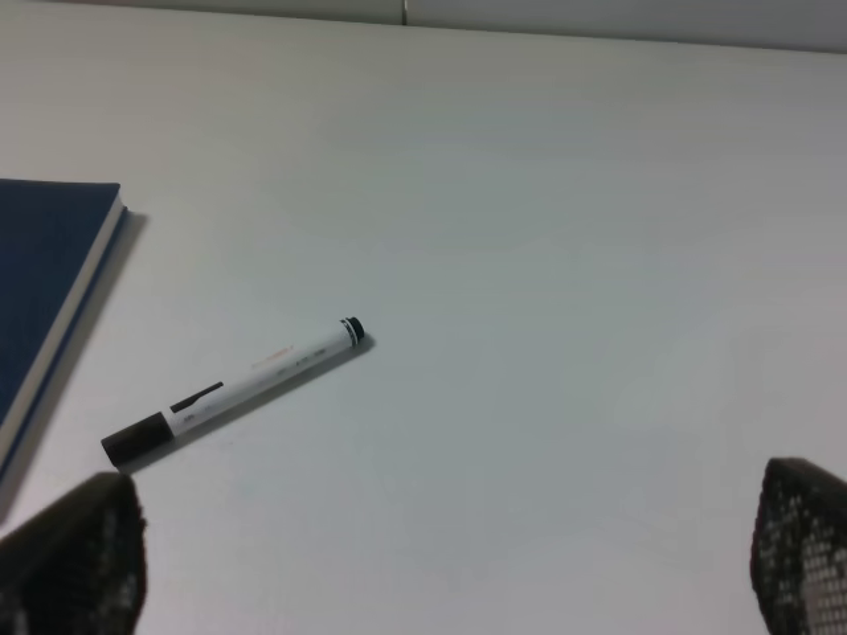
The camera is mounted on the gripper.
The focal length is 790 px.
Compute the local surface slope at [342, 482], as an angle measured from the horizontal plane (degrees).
Roughly 0 degrees.
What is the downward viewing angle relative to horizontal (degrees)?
Roughly 49 degrees.
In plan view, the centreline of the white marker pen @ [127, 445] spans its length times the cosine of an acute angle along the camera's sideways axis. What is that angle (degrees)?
Roughly 33 degrees.
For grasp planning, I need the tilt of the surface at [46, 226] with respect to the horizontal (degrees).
Roughly 1 degree.
